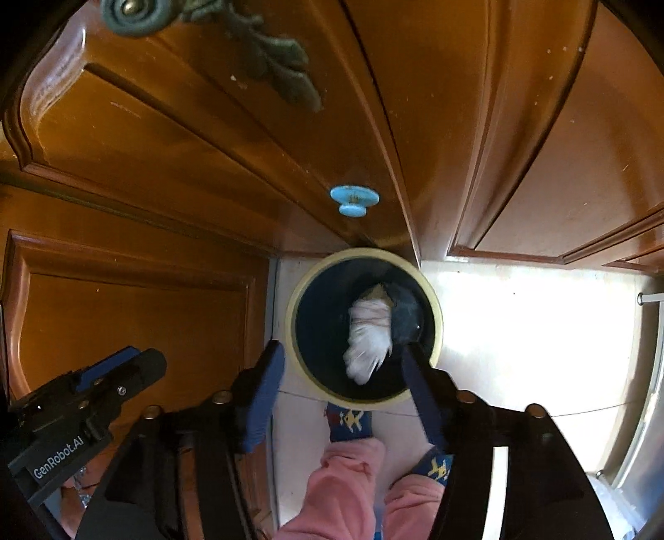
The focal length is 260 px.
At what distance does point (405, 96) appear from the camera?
4.22 inches

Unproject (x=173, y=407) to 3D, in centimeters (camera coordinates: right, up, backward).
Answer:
(-31.9, -24.3, -39.3)

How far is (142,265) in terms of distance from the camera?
0.340 metres

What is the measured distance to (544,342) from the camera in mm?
464

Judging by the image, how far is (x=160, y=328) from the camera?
0.389 m

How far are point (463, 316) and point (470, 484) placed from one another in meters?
0.547

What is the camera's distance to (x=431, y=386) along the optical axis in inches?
3.45

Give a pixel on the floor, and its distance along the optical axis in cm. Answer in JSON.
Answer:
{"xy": [519, 332], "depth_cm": 48.7}

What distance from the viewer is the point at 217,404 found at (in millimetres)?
76

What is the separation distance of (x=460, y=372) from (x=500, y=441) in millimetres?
535

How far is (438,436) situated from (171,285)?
1.579 ft

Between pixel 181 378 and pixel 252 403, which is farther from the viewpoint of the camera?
pixel 181 378

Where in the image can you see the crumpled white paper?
[369, 332]

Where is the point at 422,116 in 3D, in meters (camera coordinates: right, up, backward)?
(0.049, 0.095, -0.121)

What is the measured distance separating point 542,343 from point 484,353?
0.159 meters

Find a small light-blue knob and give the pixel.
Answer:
(353, 200)

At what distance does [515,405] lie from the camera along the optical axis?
1.555 ft

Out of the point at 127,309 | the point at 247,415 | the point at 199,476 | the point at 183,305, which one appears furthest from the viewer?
the point at 183,305

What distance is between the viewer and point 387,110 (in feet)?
0.397

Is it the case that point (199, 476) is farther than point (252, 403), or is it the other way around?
point (252, 403)
